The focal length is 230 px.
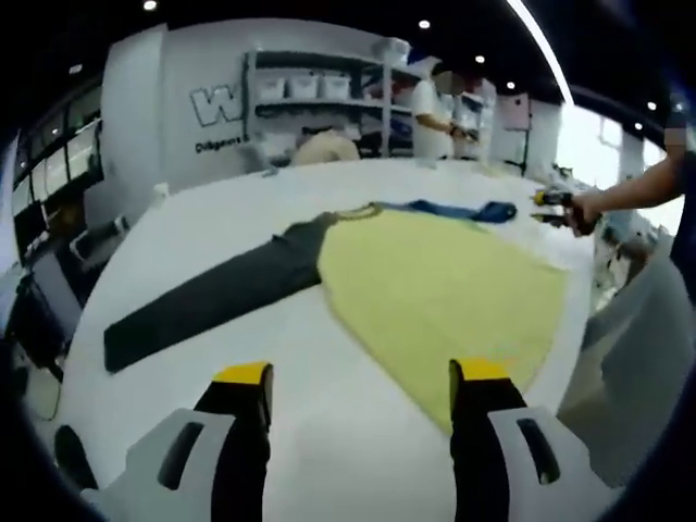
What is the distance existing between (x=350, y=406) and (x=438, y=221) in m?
0.401

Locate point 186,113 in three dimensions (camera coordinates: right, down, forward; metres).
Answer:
(-1.732, -1.540, 1.545)

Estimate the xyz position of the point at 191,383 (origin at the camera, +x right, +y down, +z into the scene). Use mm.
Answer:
(-149, 111, 153)

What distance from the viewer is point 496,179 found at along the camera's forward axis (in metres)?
1.052

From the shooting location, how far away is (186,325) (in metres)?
0.207

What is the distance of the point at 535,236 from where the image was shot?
17.50 inches

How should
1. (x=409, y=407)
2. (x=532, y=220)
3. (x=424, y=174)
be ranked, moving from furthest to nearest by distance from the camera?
(x=424, y=174) > (x=532, y=220) > (x=409, y=407)

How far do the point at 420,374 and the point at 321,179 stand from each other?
71.5 centimetres

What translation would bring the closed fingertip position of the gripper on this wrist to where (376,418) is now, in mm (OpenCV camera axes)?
(20, 68, 23)

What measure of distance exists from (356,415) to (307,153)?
157.4 cm

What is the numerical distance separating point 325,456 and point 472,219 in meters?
0.531

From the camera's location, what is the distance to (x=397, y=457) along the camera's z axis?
118 millimetres

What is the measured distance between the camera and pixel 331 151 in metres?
1.459

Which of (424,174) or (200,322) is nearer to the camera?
(200,322)

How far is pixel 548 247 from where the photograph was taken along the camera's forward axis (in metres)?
0.397

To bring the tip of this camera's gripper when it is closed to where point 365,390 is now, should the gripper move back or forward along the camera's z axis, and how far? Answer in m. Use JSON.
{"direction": "forward", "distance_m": 0.044}

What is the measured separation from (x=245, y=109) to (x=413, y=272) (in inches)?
104.12

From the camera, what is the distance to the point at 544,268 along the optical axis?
0.318 m

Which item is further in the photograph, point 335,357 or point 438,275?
point 438,275

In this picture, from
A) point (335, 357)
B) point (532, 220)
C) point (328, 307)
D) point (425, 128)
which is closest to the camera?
point (335, 357)

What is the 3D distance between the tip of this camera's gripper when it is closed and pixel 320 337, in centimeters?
9.9

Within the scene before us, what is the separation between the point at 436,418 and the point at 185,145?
9.058ft

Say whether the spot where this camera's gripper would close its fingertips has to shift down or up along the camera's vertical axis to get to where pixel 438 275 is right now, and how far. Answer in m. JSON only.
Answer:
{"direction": "up", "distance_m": 0.033}

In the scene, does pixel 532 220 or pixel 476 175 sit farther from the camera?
pixel 476 175

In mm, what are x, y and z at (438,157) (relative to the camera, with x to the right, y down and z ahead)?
(634, -784, 1521)

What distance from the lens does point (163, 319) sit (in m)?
0.208

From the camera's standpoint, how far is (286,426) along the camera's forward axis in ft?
0.449
